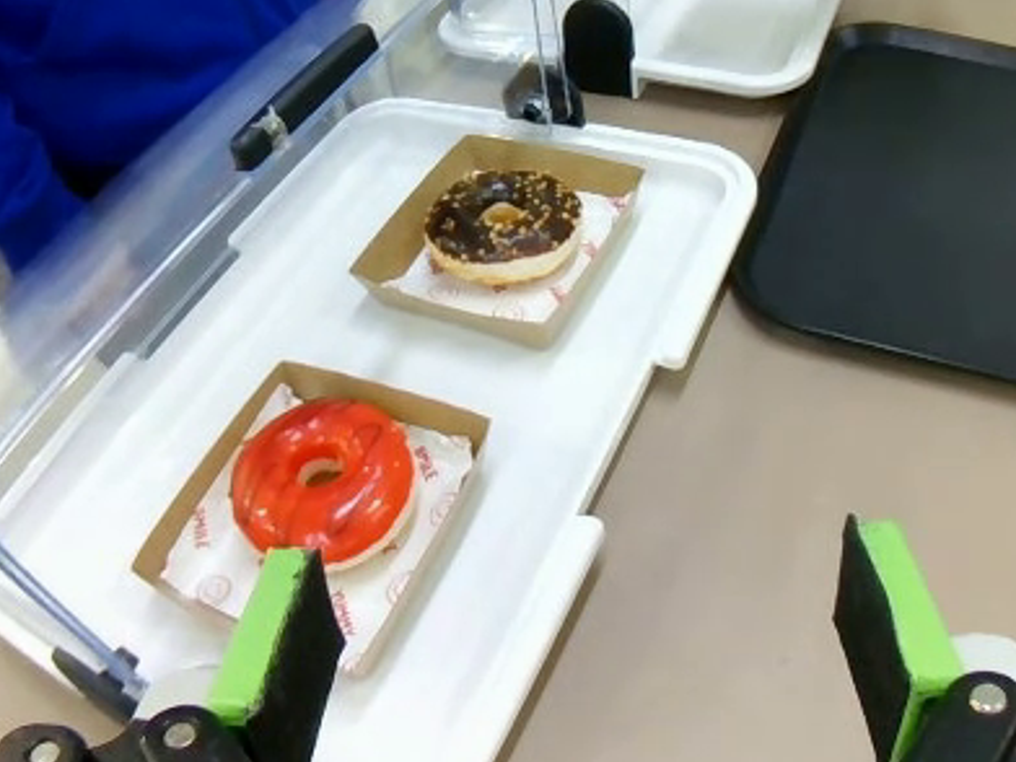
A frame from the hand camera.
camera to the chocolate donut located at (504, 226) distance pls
I'd estimate 55.9 centimetres.
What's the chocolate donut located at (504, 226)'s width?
Close to 9.2 centimetres.
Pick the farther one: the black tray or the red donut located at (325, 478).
The black tray is further.
